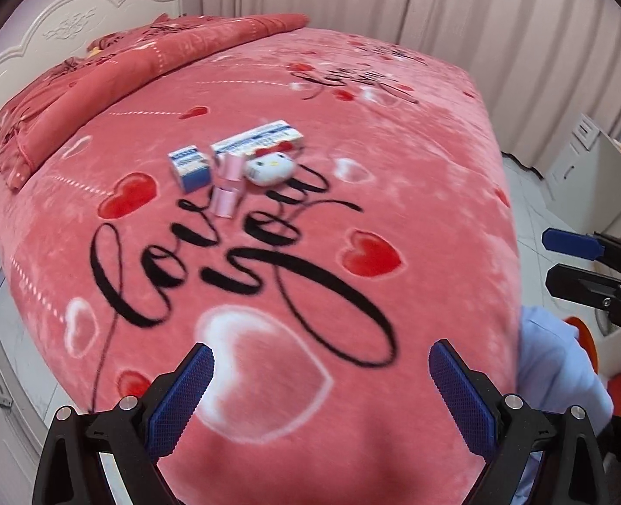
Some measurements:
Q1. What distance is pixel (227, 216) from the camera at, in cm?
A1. Roughly 26.5 cm from the viewpoint.

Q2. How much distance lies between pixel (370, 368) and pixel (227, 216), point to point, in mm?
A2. ~196 mm

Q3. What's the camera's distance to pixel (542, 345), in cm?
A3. About 21.1 cm from the camera.

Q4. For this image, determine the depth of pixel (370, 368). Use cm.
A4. It's 18.1 cm away.

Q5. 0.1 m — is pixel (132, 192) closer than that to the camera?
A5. No

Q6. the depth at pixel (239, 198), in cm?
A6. Its depth is about 28.2 cm.

